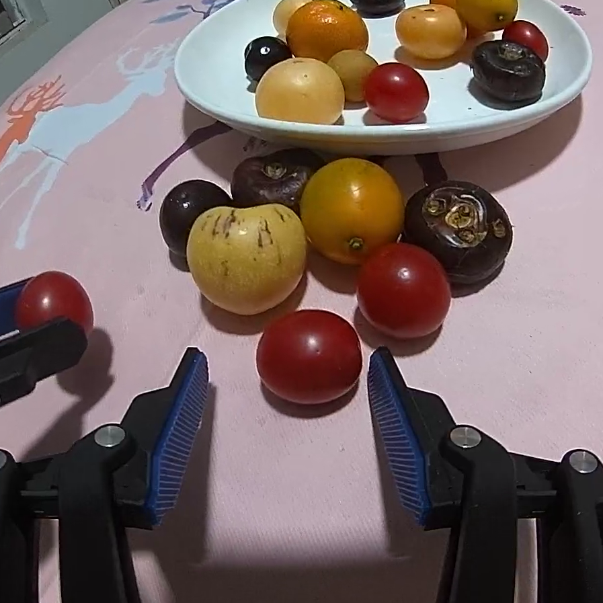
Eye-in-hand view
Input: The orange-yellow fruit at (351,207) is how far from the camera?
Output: approx. 13.1cm
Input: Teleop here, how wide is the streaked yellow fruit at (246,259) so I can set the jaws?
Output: approx. 4.0cm
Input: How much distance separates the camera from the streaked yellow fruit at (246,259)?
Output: approx. 12.7cm
